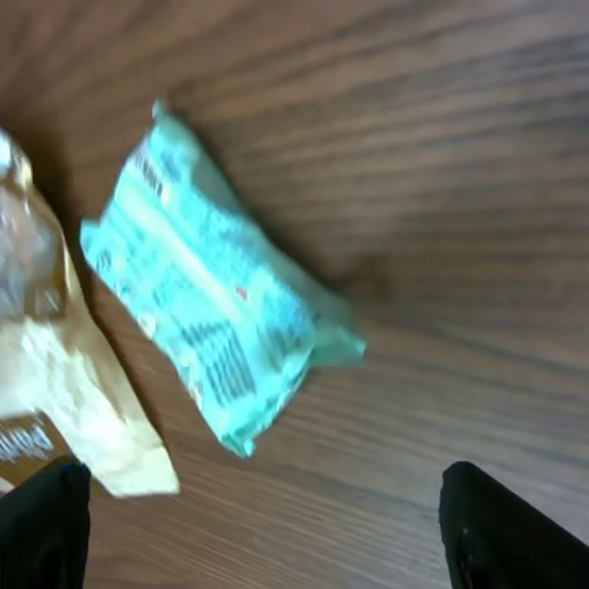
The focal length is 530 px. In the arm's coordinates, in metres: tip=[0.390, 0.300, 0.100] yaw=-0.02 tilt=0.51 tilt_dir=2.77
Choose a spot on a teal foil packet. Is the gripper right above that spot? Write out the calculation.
Teal foil packet: pixel (241, 318)
Going straight down, the gripper lands at: (420, 324)
Gap right in the image ≈ -0.058 m
Gap up in the image ≈ 0.000 m
Image right, in the arm's axes = (cos(yaw), sin(yaw)) = (cos(-0.02), sin(-0.02)) = (1.000, -0.020)
Image up, in the arm's axes = (-sin(yaw), cos(yaw)) = (0.020, 1.000)
Move = gap right × image right + gap up × image up = -0.058 × (1.000, -0.020) + 0.000 × (0.020, 1.000) = (-0.058, 0.001) m
New position = tip + move = (0.390, 0.300) + (-0.058, 0.001) = (0.332, 0.301) m
Length of the move = √((-0.058)² + 0.001²) = 0.058 m
Lined up (within 0.02 m)? 0.058 ≥ 0.02, so no
